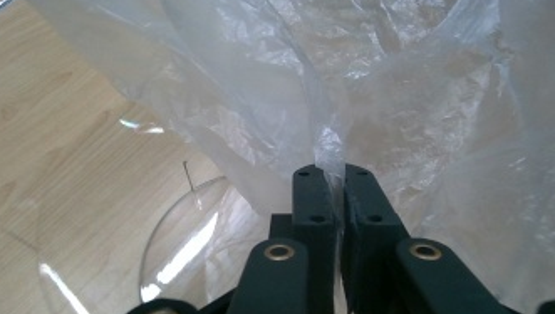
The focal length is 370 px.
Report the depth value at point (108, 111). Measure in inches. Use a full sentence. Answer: In this image, the depth of point (108, 111) is roughly 11.9 in.
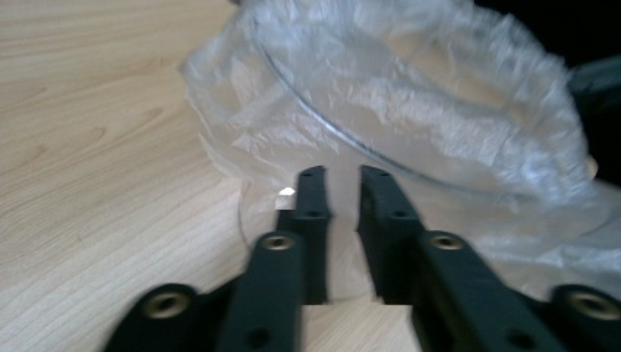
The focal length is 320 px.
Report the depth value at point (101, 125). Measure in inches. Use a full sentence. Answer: In this image, the depth of point (101, 125) is roughly 10.4 in.
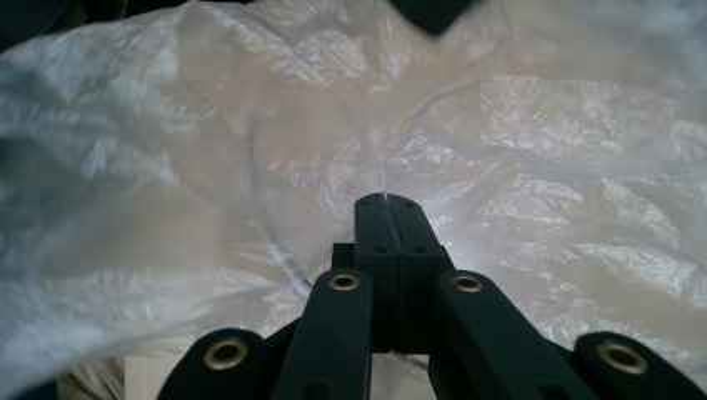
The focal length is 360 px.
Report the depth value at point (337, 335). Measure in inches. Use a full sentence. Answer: In this image, the depth of point (337, 335) is roughly 2.4 in.
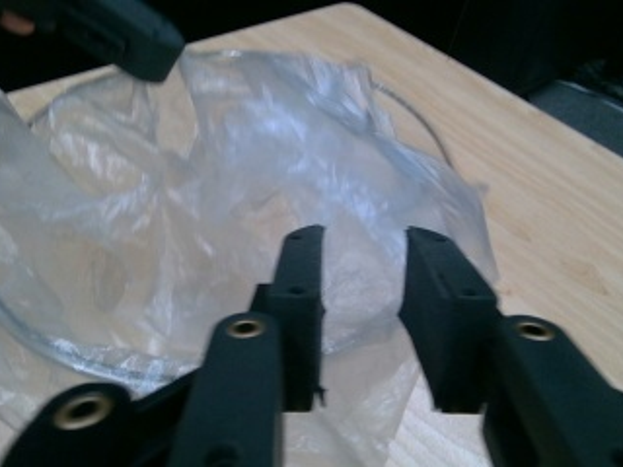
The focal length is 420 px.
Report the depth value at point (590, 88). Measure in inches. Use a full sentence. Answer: In this image, the depth of point (590, 88) is roughly 69.7 in.
